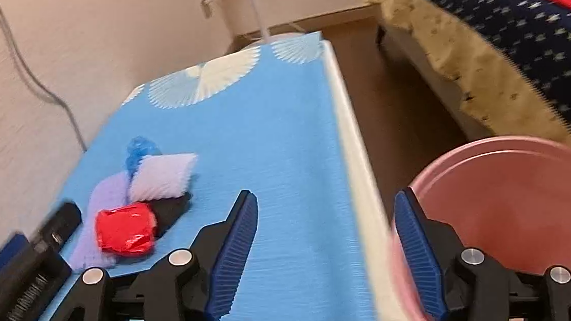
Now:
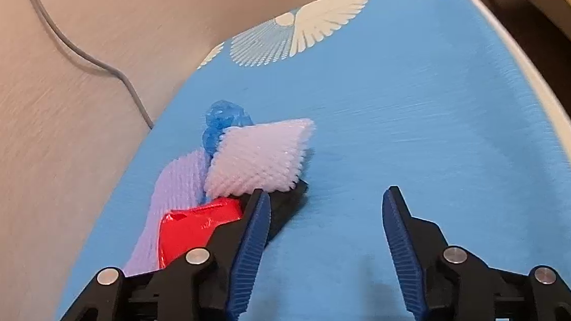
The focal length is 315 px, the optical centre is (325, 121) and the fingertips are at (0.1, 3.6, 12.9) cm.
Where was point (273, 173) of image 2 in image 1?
[170, 186]
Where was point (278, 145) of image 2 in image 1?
[175, 169]
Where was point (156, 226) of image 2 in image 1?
[93, 222]
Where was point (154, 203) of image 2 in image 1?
[91, 206]
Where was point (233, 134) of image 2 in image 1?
[148, 160]
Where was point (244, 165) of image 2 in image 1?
[153, 181]
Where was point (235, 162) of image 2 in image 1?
[148, 179]
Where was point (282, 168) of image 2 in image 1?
[176, 183]
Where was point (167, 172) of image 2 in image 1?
[101, 185]
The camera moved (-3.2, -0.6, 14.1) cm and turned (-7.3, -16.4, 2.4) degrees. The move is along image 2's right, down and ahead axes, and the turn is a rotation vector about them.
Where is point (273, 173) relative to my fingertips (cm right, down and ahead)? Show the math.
Match in image 1: (170, 186)
Lens distortion: too large to triangulate
Depth by eye ≈ 20.2 cm
Right of the camera = (x − centre x) × depth ÷ focal length = (273 − 325) × 20.2 ÷ 315 = -3.3 cm
Down from the camera = (y − centre y) × depth ÷ focal length = (173 − 121) × 20.2 ÷ 315 = 3.3 cm
Offset = (right, down, depth) − fingertips = (-3.3, 3.3, 20.2) − (0.1, 3.6, 12.9) = (-3.4, -0.3, 7.3) cm
If I closed now, would that point be between the fingertips? no
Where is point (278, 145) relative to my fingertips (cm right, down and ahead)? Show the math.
Match in image 1: (175, 169)
Lens distortion: too large to triangulate
Depth by eye ≈ 21.8 cm
Right of the camera = (x − centre x) × depth ÷ focal length = (278 − 325) × 21.8 ÷ 315 = -3.3 cm
Down from the camera = (y − centre y) × depth ÷ focal length = (145 − 121) × 21.8 ÷ 315 = 1.7 cm
Offset = (right, down, depth) − fingertips = (-3.3, 1.7, 21.8) − (0.1, 3.6, 12.9) = (-3.4, -1.9, 8.9) cm
If I closed now, would that point be between the fingertips? no
